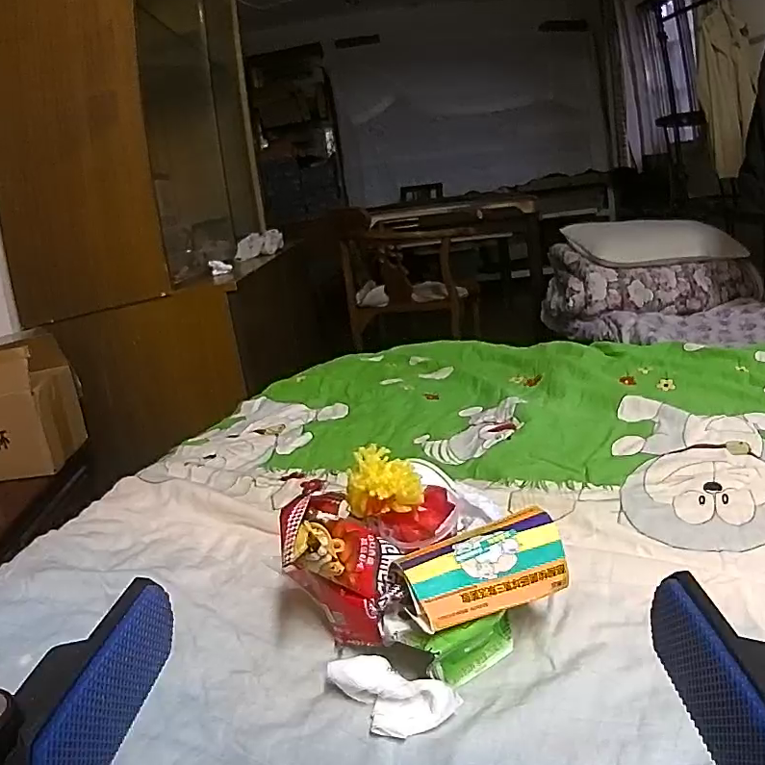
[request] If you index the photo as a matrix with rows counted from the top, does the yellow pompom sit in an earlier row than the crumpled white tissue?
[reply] Yes
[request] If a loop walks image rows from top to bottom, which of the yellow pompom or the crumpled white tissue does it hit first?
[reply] The yellow pompom
